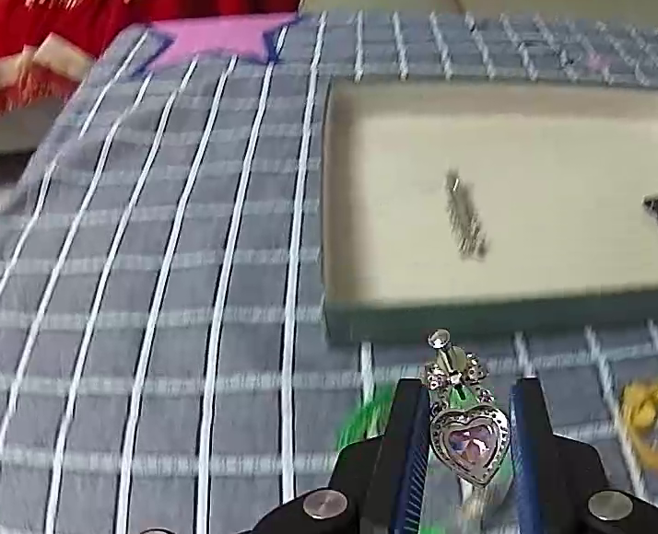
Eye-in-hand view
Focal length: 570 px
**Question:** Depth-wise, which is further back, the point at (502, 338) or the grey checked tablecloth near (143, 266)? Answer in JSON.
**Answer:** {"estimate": "grey checked tablecloth near (143, 266)"}

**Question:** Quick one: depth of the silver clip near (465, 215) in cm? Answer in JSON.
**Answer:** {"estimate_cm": 33.9}

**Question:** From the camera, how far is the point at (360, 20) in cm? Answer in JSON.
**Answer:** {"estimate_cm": 56.0}

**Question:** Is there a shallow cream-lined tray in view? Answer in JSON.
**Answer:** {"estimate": true}

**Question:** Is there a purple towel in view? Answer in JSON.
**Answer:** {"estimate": false}

